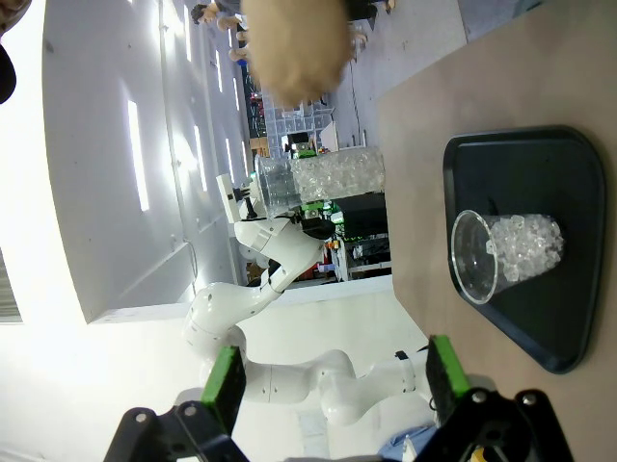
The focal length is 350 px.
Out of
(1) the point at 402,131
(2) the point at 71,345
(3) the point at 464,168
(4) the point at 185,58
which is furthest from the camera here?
(4) the point at 185,58

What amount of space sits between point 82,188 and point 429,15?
2785 millimetres

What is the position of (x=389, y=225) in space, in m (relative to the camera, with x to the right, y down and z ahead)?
(0.241, -0.043, 0.999)

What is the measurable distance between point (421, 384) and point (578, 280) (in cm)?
67.7

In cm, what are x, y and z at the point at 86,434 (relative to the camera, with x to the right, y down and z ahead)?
(-174.4, 152.6, 198.6)

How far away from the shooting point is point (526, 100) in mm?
310

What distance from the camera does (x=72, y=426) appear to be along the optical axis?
6.452ft

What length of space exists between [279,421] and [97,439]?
1484 millimetres

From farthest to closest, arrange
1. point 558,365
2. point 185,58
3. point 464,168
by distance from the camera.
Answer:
point 185,58 → point 464,168 → point 558,365

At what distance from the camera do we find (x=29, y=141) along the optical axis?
171.4 cm

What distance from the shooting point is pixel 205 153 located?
201.17 inches

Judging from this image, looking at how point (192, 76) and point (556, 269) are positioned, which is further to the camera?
point (192, 76)

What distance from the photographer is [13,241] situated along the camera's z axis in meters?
1.80

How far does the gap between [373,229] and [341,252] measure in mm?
507

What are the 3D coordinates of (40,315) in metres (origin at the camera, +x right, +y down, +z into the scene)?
(-1.898, 0.532, 1.877)

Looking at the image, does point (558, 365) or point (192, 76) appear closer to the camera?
point (558, 365)

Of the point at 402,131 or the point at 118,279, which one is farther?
the point at 118,279

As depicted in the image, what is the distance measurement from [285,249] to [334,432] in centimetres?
198.3

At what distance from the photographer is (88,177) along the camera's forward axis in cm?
228.7

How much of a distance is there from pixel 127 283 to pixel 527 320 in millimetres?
3048

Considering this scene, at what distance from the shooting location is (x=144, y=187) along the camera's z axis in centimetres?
318.0

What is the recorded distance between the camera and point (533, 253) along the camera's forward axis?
11.12 inches

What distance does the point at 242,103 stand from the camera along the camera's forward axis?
6.36 meters
